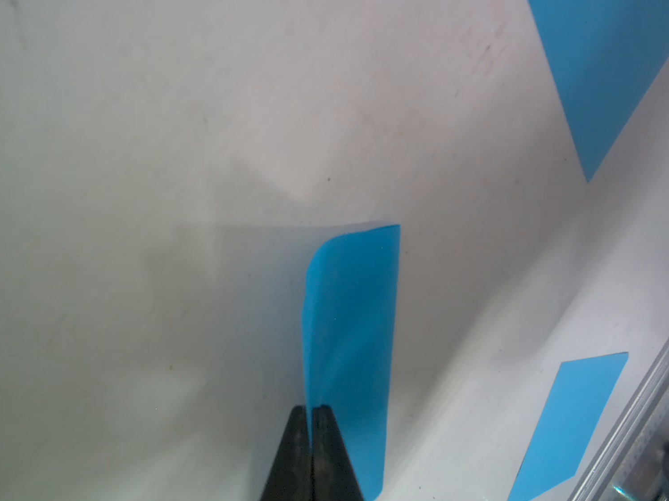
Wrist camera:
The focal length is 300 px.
(1) Is the point at (x=645, y=372) nearer the camera than the point at (x=252, y=234), or is it the reverse?
Solution: The point at (x=252, y=234).
(2) I need to know which of the square paper at (x=347, y=337) and the point at (x=99, y=383) is farther from the camera.
Solution: The square paper at (x=347, y=337).
(3) what depth is the point at (x=192, y=316) at
Round it.
Solution: 8 cm.
(4) Is the point at (x=138, y=458) farther from the camera than the point at (x=478, y=345)? (Y/N)
Solution: N.
(5) How far into the scene is the point at (x=560, y=44), counting from the camera? Round it.
Solution: 12 cm.
